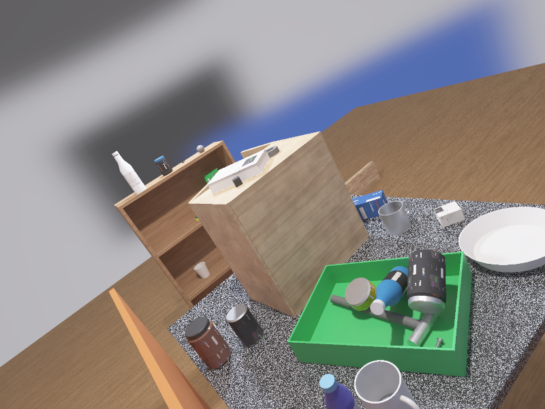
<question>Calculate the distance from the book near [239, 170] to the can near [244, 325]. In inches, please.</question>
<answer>From the book near [239, 170] to the can near [244, 325] it is 18.2 inches.</answer>
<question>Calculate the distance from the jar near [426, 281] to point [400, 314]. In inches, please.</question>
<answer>From the jar near [426, 281] to point [400, 314] it is 5.1 inches.</answer>
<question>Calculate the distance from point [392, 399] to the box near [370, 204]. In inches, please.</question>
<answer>From point [392, 399] to the box near [370, 204] it is 33.0 inches.</answer>
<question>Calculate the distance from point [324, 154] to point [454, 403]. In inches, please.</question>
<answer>From point [324, 154] to point [454, 403] it is 29.7 inches.</answer>
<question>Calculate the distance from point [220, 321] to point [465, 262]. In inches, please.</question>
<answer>From point [220, 321] to point [465, 262] it is 32.5 inches.</answer>
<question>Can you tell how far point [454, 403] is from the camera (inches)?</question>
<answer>The distance from the camera to point [454, 403] is 27.2 inches.</answer>
